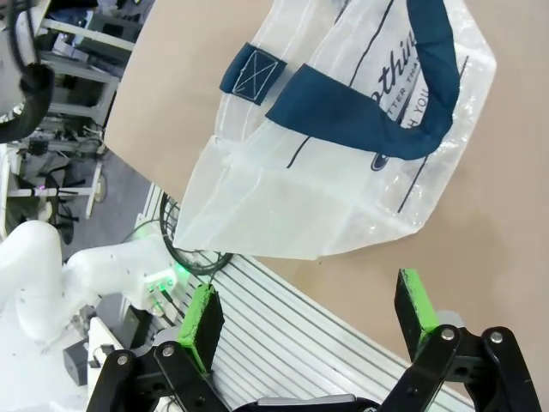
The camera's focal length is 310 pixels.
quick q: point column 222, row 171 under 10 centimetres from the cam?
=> No
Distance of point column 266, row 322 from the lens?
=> 66.0 centimetres
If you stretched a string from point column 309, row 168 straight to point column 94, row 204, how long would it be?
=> 263.9 centimetres
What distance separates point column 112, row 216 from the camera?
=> 222.5 centimetres
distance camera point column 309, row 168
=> 26.0 centimetres
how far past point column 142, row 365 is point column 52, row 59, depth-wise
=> 177.8 centimetres
